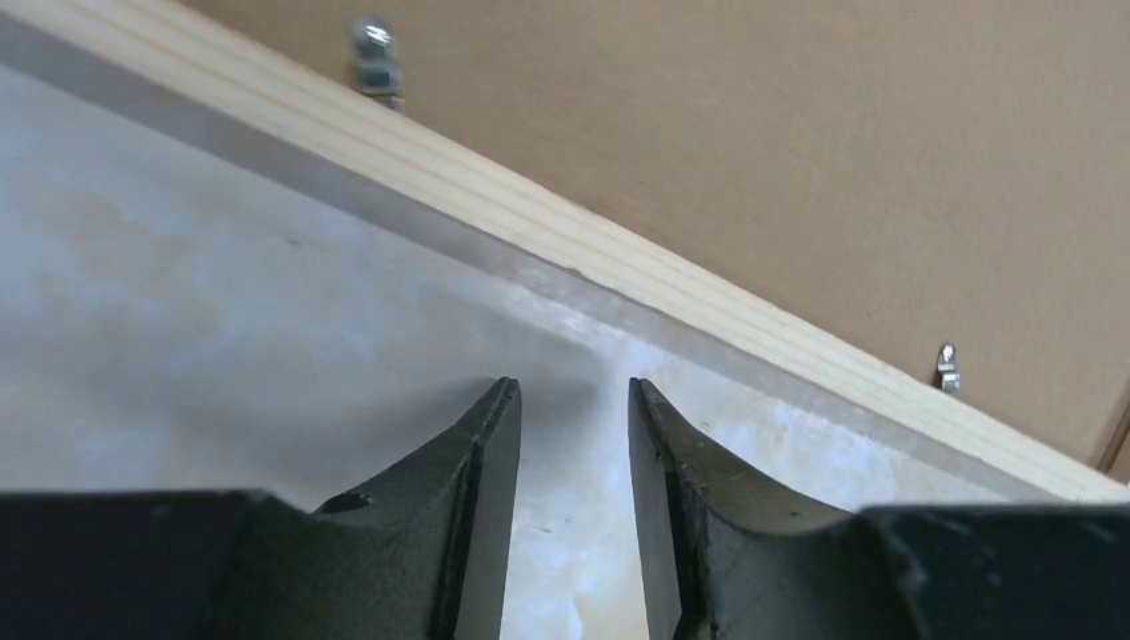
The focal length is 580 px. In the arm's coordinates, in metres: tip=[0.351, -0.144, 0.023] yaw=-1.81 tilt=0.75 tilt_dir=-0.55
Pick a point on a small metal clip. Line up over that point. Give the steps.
Small metal clip: at (948, 379)
Spot straight below the gripper: (565, 385)
Gap right in the image ~ 0.141 m
Gap up in the image ~ -0.010 m
Image right, in the arm's axes = (cos(yaw), sin(yaw)) = (cos(-1.81), sin(-1.81)) = (-0.237, -0.972)
Image up, in the arm's axes = (-sin(yaw), cos(yaw)) = (0.972, -0.237)
Move = gap right * image right + gap up * image up = 0.141 * (-0.237, -0.972) + (-0.010) * (0.972, -0.237) = (-0.043, -0.135) m
Target = tip + move = (0.351, -0.144) + (-0.043, -0.135) = (0.308, -0.279) m
Distance to move = sqrt((-0.043)**2 + (-0.135)**2) = 0.142 m
Already lined up (within 0.02 m)? 0.142 >= 0.02, so no
